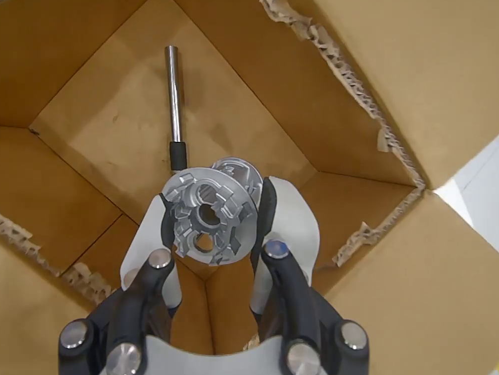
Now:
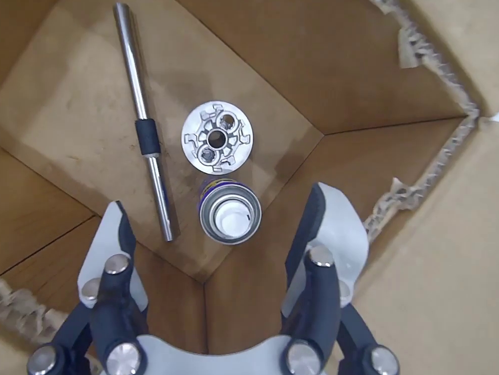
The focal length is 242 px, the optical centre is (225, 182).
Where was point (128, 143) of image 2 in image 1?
[160, 158]
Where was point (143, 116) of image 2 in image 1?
[177, 139]
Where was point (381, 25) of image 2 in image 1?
[368, 123]
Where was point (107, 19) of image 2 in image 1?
[159, 56]
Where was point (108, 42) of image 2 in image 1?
[157, 75]
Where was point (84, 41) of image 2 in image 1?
[136, 69]
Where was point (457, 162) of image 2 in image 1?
[406, 217]
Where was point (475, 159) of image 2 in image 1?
[418, 216]
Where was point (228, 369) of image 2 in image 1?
on the gripper
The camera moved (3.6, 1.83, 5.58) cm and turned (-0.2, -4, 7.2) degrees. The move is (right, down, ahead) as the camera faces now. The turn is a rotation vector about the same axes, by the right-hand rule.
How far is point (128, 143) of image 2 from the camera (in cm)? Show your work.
Match in image 1: (160, 158)
Lens distortion: small
Without the rotation = (160, 158) rotated by (0.2, 4, -7.2) degrees = (175, 165)
Disparity in x = 175 − 128 = 47 px
Pixels from centre = 175 − 225 = -50 px
Depth = (focal length × move right − pixels from centre × move ahead) / disparity = (242 × 3.6 − (-50) × 5.58) / 47 = (871.2 − (-279)) / 47 = 1150.2 / 47 = 24.5 cm
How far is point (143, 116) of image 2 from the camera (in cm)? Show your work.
Match in image 1: (177, 139)
Lens distortion: small
Without the rotation = (177, 139) rotated by (0.2, 4, -7.2) degrees = (189, 144)
Disparity in x = 189 − 143 = 46 px
Pixels from centre = 189 − 225 = -36 px
Depth = (focal length × move right − pixels from centre × move ahead) / disparity = (242 × 3.6 − (-36) × 5.58) / 46 = (871.2 − (-200.88)) / 46 = 1072.08 / 46 = 23.3 cm
